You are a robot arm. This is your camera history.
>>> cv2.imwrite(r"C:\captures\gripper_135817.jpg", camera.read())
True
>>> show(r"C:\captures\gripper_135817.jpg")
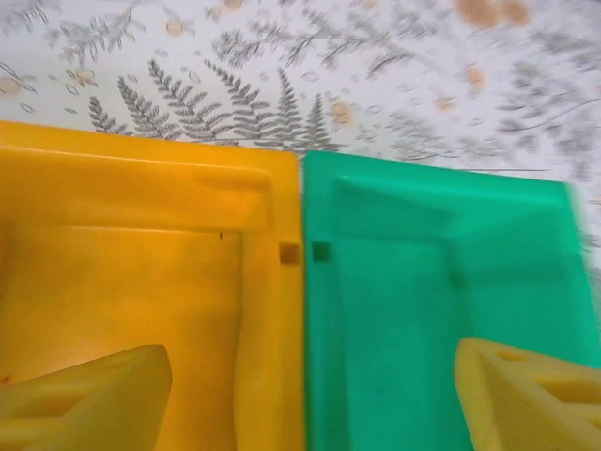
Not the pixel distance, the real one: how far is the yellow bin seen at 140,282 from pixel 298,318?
about 94 millimetres
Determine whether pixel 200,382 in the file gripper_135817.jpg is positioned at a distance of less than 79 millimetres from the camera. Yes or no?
no
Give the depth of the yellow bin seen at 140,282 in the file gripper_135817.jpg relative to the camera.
about 167 millimetres
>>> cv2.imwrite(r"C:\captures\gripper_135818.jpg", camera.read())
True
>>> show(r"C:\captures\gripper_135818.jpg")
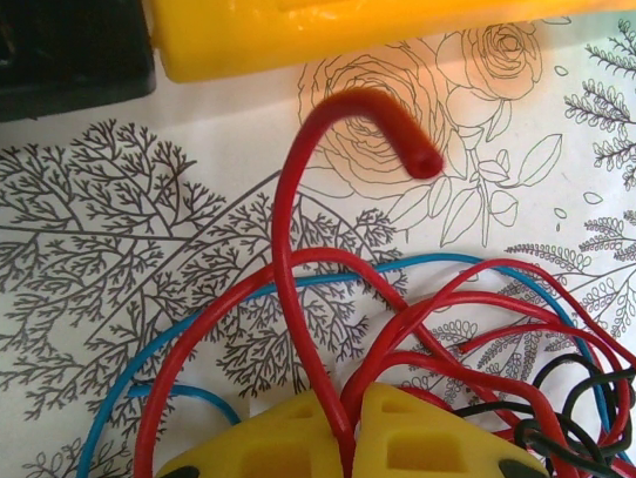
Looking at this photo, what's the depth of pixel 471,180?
about 113 millimetres
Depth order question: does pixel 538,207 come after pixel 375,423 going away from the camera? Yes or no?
yes
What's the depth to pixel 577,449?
about 96 millimetres
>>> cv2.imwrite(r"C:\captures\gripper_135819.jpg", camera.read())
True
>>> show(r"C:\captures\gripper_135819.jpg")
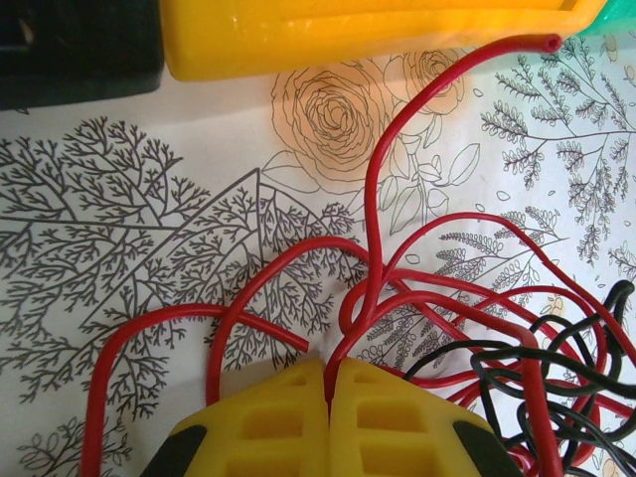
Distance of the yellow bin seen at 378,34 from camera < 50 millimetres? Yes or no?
no
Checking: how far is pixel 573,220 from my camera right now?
about 155 millimetres
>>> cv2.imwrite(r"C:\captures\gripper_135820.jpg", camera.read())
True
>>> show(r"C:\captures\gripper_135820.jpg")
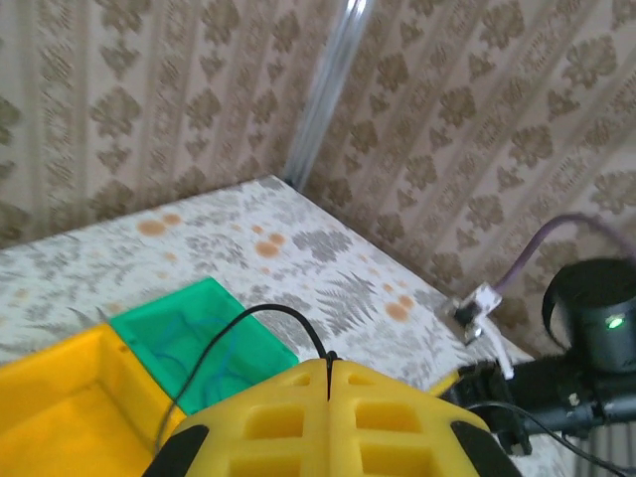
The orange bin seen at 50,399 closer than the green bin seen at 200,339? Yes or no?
yes
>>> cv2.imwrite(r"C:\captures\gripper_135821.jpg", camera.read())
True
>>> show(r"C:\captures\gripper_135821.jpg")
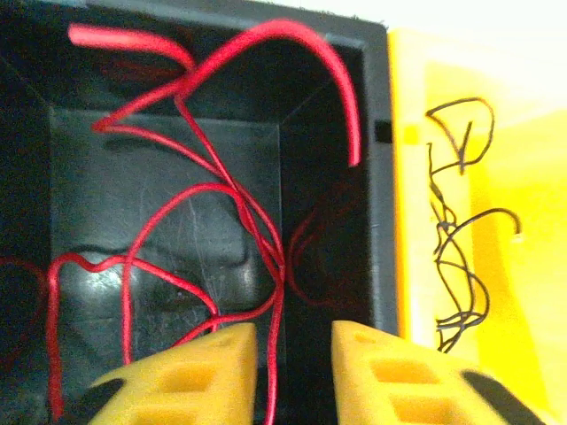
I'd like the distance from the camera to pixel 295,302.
about 153 millimetres
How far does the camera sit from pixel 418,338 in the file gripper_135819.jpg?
about 113 millimetres
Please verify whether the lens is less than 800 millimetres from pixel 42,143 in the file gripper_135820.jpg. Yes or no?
yes
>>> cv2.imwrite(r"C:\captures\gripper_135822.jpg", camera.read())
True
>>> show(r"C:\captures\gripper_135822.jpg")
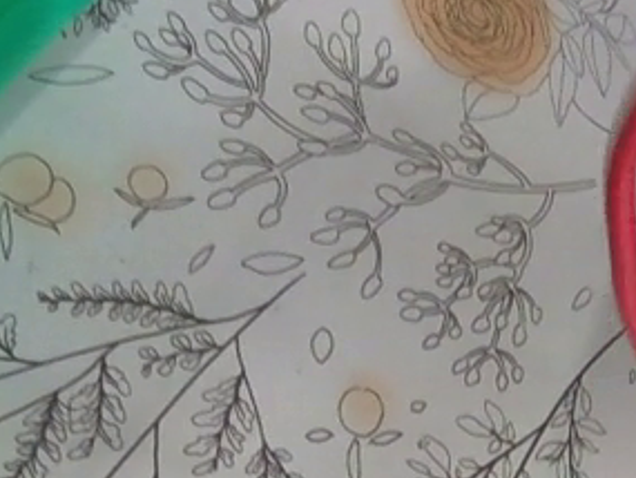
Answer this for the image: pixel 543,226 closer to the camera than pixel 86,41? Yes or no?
no
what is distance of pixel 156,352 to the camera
about 145 millimetres
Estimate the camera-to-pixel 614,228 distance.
about 193 millimetres
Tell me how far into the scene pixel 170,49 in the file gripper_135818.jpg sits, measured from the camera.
about 61 millimetres
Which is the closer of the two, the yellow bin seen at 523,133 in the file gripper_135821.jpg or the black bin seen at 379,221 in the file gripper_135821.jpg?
the black bin
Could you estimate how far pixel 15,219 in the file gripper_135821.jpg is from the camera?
about 115 millimetres
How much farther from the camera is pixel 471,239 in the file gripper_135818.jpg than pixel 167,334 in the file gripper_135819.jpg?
30 millimetres
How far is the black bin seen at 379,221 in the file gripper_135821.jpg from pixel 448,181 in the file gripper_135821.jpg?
about 124 millimetres
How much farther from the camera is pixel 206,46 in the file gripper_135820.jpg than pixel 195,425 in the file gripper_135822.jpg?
404 millimetres
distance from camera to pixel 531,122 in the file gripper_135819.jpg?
about 147 millimetres
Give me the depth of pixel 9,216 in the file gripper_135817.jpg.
about 145 millimetres
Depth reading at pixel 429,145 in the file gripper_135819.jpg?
about 121 millimetres
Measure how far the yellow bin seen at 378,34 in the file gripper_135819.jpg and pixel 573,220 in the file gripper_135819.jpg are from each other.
about 128 millimetres
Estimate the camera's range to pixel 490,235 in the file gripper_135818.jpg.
about 114 millimetres
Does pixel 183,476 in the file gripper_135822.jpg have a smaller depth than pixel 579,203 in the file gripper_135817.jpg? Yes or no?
yes
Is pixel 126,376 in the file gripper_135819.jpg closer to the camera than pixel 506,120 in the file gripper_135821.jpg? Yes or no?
yes
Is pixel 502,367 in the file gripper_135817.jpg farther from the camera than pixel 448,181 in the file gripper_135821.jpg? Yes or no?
no
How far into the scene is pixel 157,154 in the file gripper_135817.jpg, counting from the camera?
about 108 millimetres
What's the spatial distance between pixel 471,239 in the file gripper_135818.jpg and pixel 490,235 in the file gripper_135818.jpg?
about 6 millimetres
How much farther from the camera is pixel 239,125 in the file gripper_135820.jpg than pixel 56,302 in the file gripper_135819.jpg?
622 millimetres
